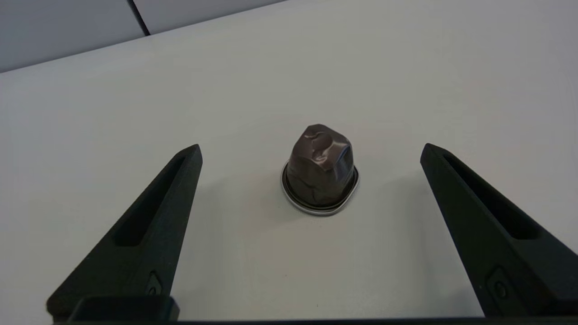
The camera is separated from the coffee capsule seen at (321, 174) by 11.9cm.
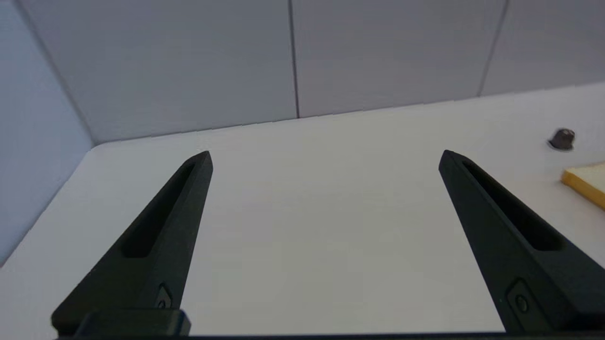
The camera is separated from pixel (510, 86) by 66.7cm.
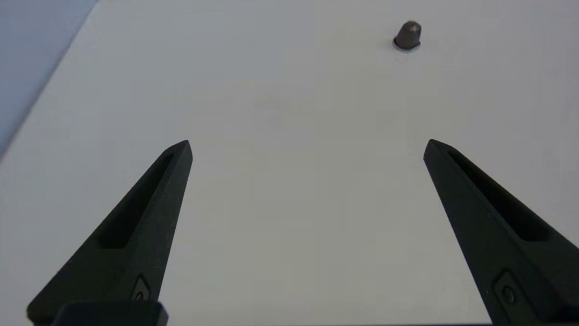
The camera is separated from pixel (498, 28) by 42.8cm.
